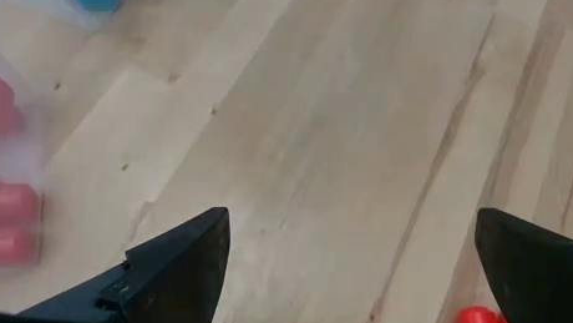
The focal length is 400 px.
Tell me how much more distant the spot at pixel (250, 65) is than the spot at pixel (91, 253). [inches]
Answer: Around 2.5 in.
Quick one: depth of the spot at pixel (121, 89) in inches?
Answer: Around 14.6 in.
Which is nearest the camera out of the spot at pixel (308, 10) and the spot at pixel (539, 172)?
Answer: The spot at pixel (539, 172).
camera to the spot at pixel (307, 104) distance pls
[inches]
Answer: Around 14.5 in.
